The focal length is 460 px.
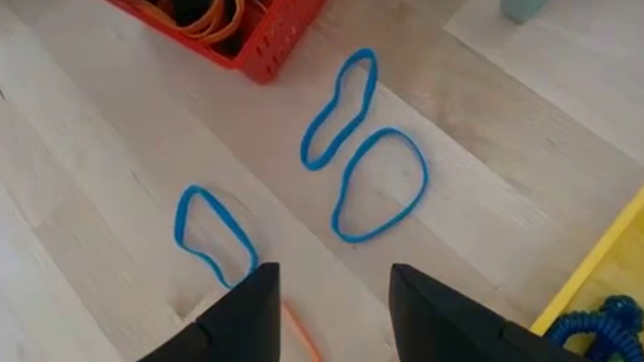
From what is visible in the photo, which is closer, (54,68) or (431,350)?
(431,350)

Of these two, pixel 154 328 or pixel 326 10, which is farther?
pixel 326 10

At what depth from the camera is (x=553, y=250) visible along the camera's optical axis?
236 mm

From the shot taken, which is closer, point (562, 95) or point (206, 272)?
point (562, 95)

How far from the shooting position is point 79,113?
1.089ft

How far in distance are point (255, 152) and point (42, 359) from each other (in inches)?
7.80

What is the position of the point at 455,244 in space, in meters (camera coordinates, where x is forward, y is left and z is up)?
(0.247, -0.071, -0.034)

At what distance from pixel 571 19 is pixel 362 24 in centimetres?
11.7

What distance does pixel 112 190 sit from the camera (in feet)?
1.01

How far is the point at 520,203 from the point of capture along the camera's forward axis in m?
0.24

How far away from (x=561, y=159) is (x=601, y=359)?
3.93 inches

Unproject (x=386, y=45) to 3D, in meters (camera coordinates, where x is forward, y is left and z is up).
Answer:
(0.286, -0.039, 0.082)

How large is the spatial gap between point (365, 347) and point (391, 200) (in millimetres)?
82

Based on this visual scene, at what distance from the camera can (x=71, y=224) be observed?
12.15 inches

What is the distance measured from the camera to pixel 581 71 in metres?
0.26

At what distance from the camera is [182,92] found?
31.4 cm

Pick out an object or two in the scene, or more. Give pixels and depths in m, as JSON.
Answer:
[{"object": "counter", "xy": [17, 196], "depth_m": 0.326}]

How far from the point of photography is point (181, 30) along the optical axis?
275mm
